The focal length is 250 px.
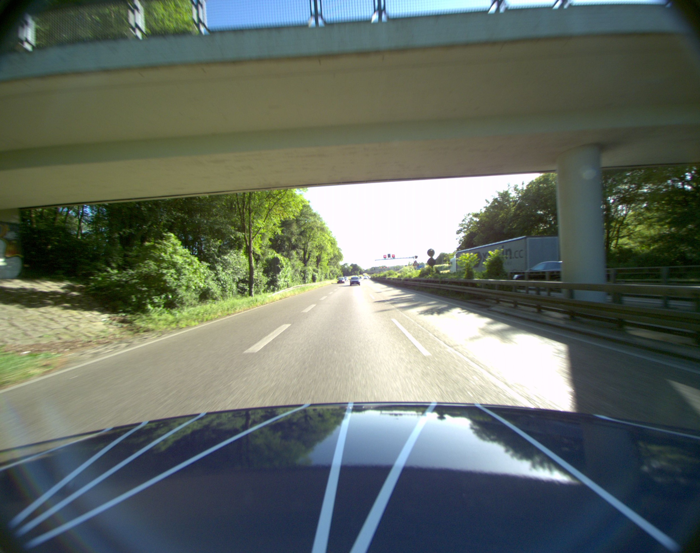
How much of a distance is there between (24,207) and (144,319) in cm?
552

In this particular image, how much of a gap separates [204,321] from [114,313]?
4491mm

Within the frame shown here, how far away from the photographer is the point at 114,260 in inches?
509

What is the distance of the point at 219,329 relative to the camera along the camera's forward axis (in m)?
8.56

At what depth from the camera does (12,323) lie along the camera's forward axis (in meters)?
7.76

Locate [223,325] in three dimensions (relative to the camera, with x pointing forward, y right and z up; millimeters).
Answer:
(9259, -4824, -1736)

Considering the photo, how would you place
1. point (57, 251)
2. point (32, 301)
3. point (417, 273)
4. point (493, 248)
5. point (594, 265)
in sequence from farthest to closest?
point (417, 273) > point (493, 248) > point (57, 251) > point (32, 301) > point (594, 265)

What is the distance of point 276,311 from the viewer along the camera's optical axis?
12.7 meters

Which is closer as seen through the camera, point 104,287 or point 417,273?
point 104,287

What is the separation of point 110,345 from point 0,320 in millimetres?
3213

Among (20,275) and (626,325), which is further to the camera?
(20,275)

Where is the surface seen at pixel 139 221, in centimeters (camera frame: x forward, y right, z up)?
(1520, -1310, 354)

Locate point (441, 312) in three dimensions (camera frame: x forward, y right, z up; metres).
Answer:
(10.62, 3.90, -1.42)

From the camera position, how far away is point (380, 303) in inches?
565

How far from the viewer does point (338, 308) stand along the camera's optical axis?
12.8 metres

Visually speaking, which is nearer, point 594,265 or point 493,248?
point 594,265

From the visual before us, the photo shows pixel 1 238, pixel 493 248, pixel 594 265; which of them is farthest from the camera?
pixel 493 248

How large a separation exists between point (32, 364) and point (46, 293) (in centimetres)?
663

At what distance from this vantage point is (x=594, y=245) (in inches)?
287

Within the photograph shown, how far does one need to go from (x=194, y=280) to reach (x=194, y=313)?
1.96 m

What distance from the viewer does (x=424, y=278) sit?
22328 mm

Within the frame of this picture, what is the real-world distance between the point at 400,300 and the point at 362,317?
6.59m

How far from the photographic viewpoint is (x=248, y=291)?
2184 centimetres
